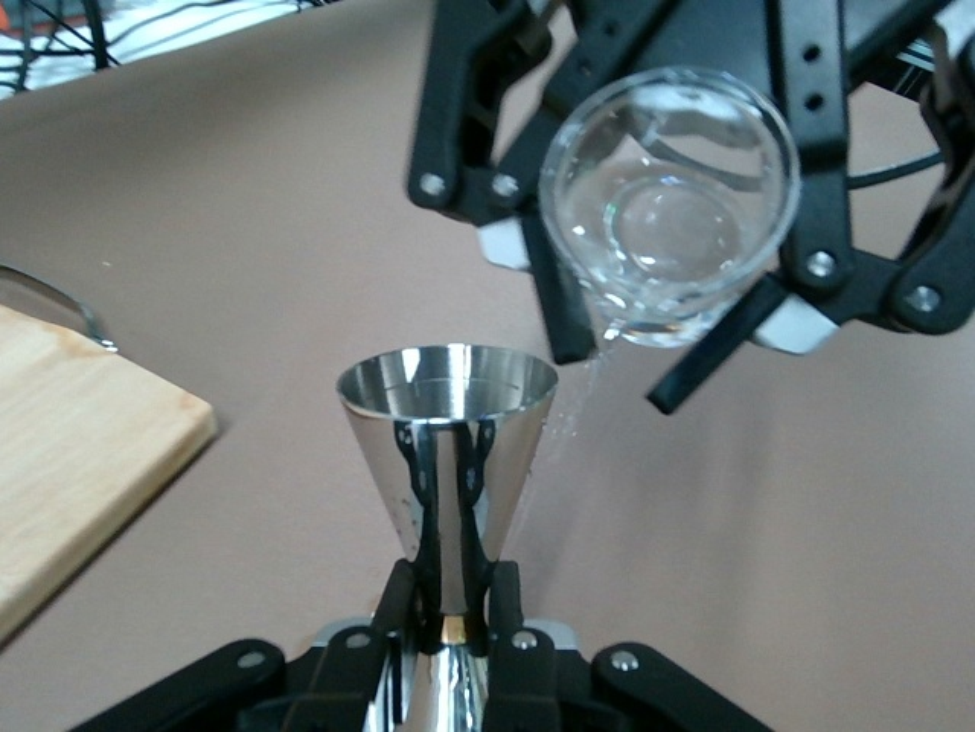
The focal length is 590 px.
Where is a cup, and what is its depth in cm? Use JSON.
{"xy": [668, 183], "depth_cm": 13.6}
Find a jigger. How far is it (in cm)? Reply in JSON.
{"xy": [451, 468], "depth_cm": 10.8}
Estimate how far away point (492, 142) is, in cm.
16.9
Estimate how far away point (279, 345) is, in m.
0.309
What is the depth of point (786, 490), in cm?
32.4
